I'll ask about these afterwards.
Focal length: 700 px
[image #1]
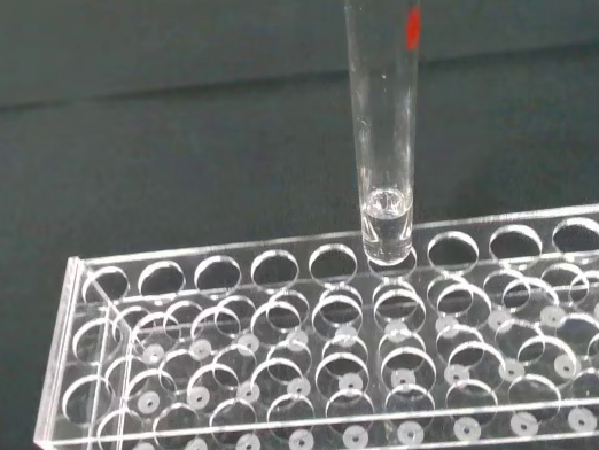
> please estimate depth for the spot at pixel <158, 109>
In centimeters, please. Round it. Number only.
45
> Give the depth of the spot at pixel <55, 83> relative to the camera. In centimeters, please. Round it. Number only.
48
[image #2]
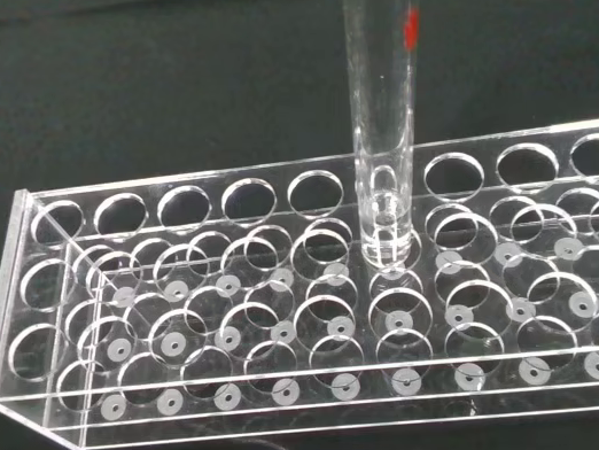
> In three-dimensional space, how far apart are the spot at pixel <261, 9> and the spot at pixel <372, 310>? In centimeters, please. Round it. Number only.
20
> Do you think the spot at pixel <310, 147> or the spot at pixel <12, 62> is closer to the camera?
spot at pixel <310, 147>
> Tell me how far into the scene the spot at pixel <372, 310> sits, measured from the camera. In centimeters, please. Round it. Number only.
28
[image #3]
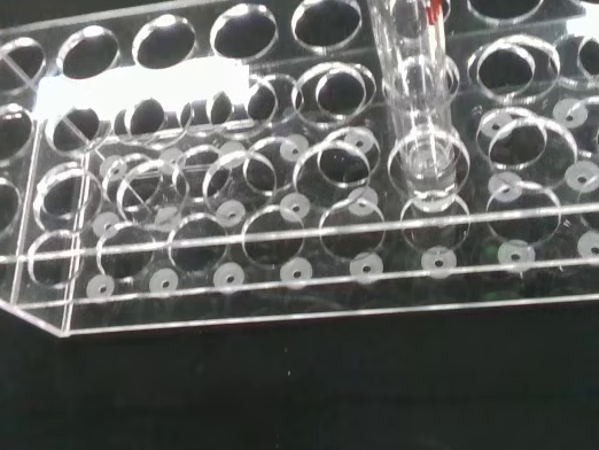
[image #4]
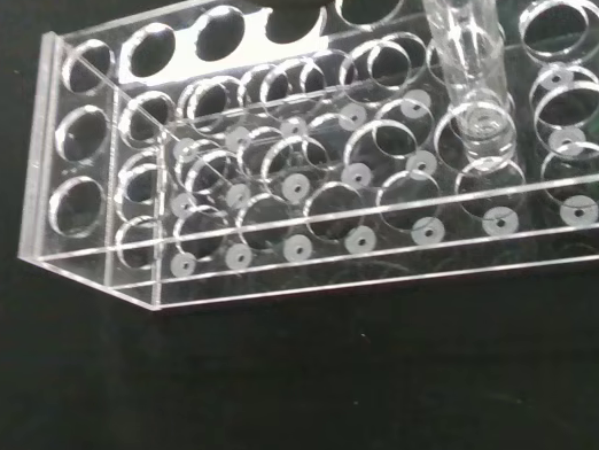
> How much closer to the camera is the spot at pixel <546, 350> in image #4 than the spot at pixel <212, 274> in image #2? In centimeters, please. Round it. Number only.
8
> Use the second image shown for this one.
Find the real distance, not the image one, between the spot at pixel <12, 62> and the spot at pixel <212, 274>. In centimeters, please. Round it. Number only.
21
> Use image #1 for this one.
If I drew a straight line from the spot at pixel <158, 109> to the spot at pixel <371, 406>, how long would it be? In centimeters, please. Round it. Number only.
25
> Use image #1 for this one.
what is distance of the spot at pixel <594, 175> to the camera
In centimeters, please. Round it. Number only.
38
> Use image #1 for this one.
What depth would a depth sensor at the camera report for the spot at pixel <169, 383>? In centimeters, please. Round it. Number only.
32
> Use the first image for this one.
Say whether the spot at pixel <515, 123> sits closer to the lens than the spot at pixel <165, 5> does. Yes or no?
Yes
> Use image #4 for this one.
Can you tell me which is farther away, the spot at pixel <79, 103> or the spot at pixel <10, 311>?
spot at pixel <10, 311>
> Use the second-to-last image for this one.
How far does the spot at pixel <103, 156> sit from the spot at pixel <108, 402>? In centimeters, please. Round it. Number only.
9
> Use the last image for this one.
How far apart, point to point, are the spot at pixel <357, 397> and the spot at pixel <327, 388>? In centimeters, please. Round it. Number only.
1
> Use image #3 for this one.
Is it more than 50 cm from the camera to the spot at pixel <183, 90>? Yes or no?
No
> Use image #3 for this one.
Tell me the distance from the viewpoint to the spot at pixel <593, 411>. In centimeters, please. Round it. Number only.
21
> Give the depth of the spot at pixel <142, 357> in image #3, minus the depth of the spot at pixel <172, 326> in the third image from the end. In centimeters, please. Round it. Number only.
-5
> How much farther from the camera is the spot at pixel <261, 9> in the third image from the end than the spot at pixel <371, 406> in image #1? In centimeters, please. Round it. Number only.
9
